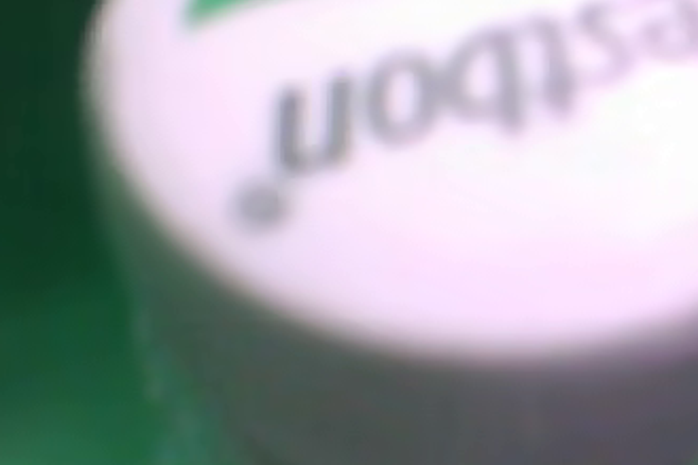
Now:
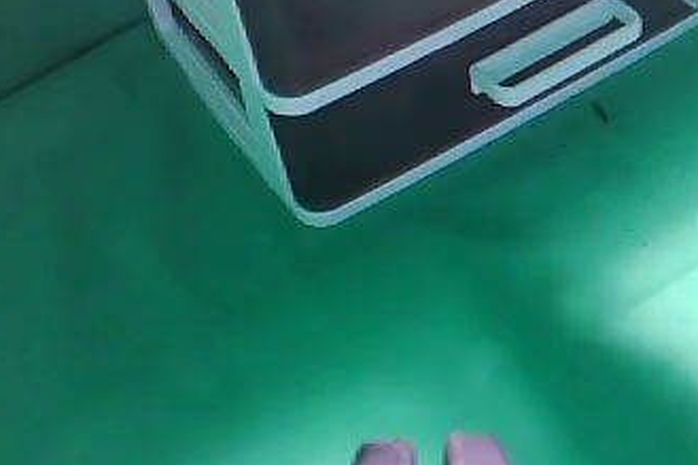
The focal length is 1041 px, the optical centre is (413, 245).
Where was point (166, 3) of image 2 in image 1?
out of view
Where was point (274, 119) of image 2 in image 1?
out of view
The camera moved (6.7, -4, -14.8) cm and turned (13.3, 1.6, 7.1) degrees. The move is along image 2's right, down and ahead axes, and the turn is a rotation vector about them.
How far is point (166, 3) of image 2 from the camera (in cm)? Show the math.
Same point in image 1: out of view, so can't triangulate
Depth by eye ≈ 69.1 cm
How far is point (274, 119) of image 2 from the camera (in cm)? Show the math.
Same point in image 1: out of view, so can't triangulate
Depth by eye ≈ 55.6 cm
